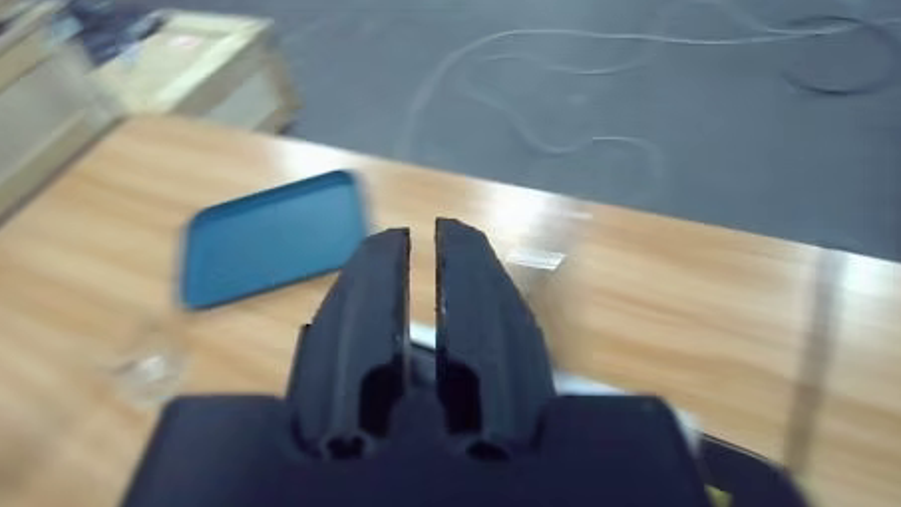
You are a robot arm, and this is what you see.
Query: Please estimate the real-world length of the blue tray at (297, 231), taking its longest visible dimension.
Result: around 22 centimeters
